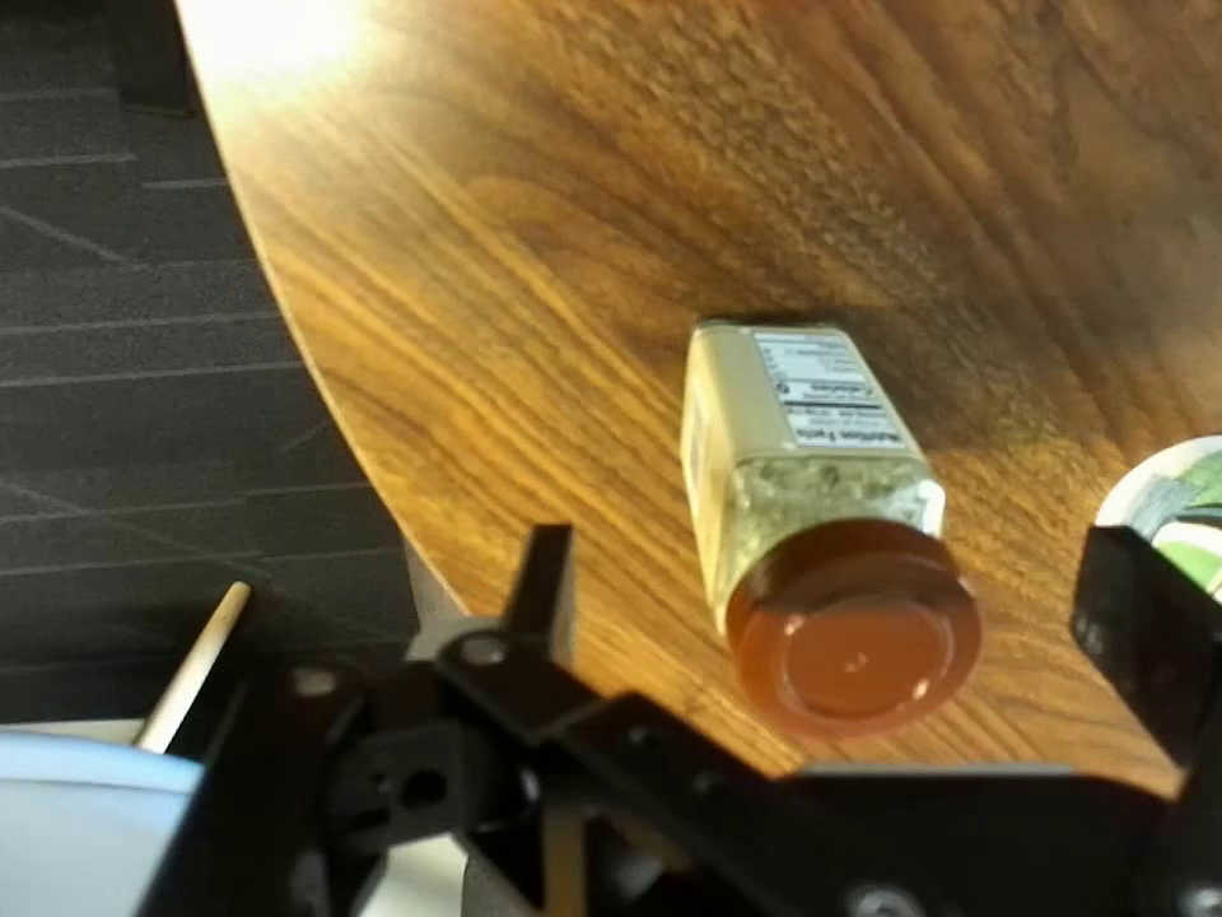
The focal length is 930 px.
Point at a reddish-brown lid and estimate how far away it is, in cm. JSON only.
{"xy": [853, 622], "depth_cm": 15.9}
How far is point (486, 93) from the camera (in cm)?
21.0
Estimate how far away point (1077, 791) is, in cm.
9.3
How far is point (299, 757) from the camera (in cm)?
9.4
